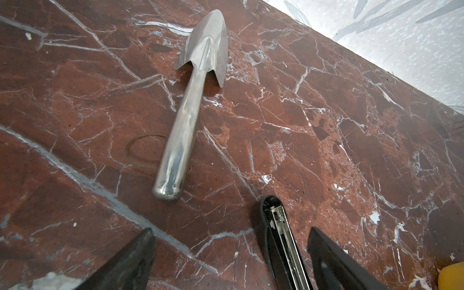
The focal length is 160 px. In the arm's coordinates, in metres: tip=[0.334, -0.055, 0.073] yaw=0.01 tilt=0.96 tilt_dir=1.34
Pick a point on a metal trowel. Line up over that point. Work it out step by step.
Metal trowel: pixel (185, 120)
Going straight down, the gripper lands at: (206, 235)
Offset right in the picture: about -0.032 m
Offset up in the picture: about 0.090 m
Picture right, in the arm's axes = (cos(yaw), sin(yaw)) = (cos(0.01), sin(0.01)) = (1.000, 0.010)
Picture up, in the arm's axes = (-sin(yaw), cos(yaw)) = (-0.010, 1.000)
Move = offset right * picture right + offset up * picture up = -0.032 * (1.000, 0.010) + 0.090 * (-0.010, 1.000) = (-0.033, 0.090) m
New position = tip + move = (0.334, -0.055) + (-0.033, 0.090) = (0.301, 0.035) m
Length of the move = sqrt((-0.033)^2 + 0.090^2) = 0.096 m
Lined up before moving (within 0.02 m)? 0.096 >= 0.02, so no
